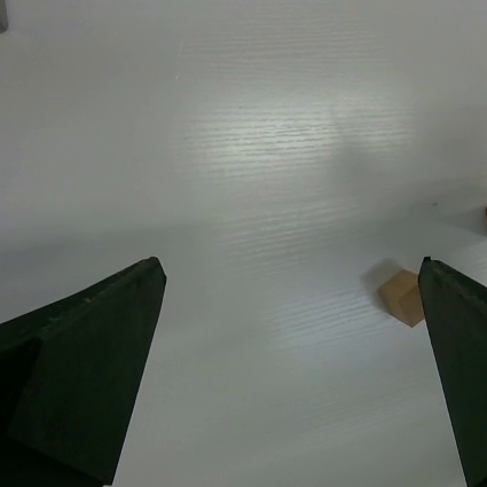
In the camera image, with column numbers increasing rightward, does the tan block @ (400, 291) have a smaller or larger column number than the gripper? larger
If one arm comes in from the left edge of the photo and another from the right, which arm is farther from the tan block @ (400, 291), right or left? left
